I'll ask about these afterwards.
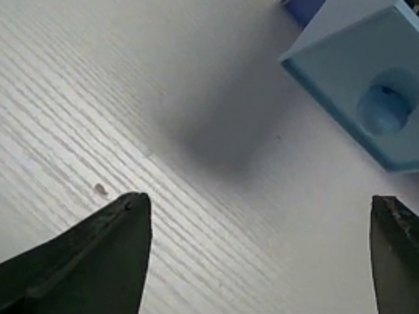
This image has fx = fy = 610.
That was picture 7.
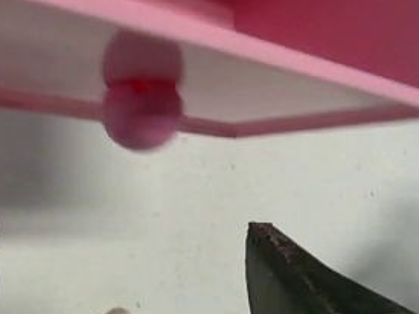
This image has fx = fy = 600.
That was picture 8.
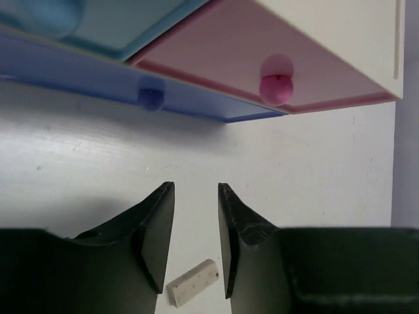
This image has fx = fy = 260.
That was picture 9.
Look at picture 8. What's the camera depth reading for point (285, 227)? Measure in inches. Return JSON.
{"estimate_in": 14.9}
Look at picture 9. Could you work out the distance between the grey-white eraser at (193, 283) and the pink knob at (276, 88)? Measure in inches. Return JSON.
{"estimate_in": 7.8}
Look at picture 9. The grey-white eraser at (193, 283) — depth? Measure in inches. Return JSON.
{"estimate_in": 9.7}
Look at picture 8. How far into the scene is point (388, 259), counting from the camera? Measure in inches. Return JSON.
{"estimate_in": 18.7}
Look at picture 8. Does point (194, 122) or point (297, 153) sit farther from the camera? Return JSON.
{"estimate": "point (297, 153)"}
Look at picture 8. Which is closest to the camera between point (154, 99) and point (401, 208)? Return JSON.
{"estimate": "point (154, 99)"}
